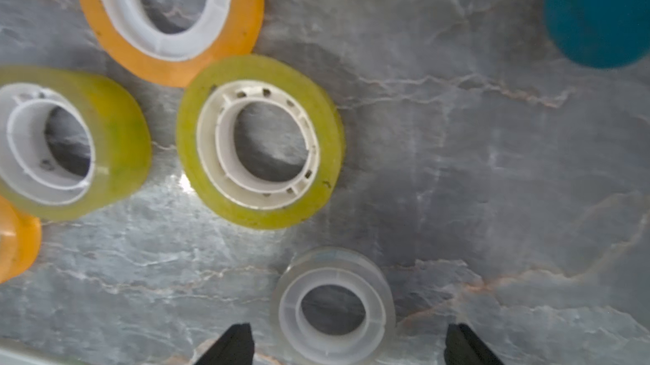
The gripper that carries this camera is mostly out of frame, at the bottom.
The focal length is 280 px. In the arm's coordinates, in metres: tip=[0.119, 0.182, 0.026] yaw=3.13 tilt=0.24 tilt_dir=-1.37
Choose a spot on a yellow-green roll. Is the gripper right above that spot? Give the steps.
Yellow-green roll: pixel (16, 95)
Spot straight below the gripper: (349, 306)
Gap right in the image ≈ -0.103 m
Gap up in the image ≈ 0.076 m
Image right, in the arm's axes = (cos(yaw), sin(yaw)) = (cos(3.13), sin(3.13)) = (-1.000, 0.012)
Image up, in the arm's axes = (-sin(yaw), cos(yaw)) = (-0.012, -1.000)
Move = gap right * image right + gap up * image up = -0.103 * (-1.000, 0.012) + 0.076 * (-0.012, -1.000) = (0.102, -0.077) m
New position = tip + move = (0.119, 0.182) + (0.102, -0.077) = (0.221, 0.105) m
Length of the move = sqrt(0.102^2 + (-0.077)^2) = 0.128 m
Lined up (within 0.02 m)? 0.128 >= 0.02, so no
